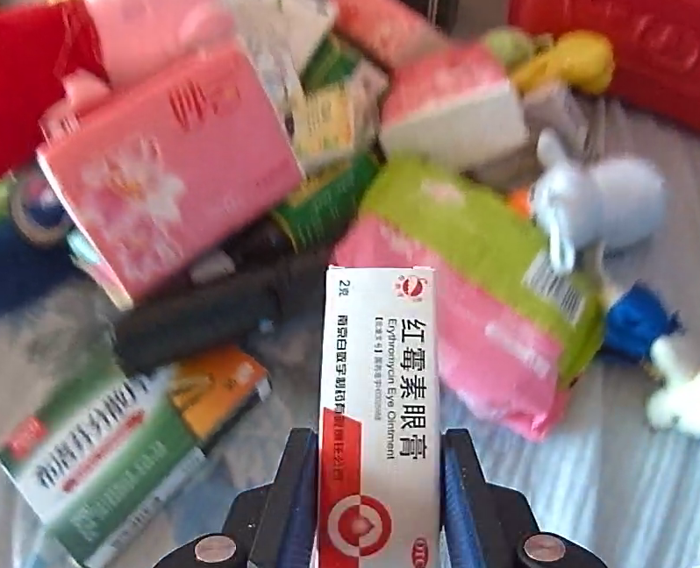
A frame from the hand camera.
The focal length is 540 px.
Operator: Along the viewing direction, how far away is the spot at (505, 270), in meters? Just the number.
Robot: 0.254
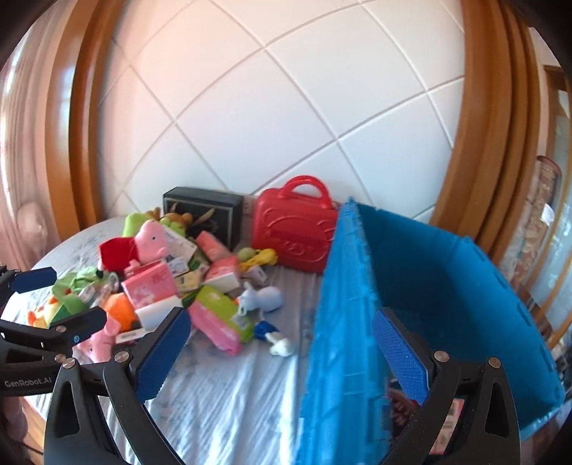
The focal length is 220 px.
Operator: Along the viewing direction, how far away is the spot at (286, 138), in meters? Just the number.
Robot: 0.679
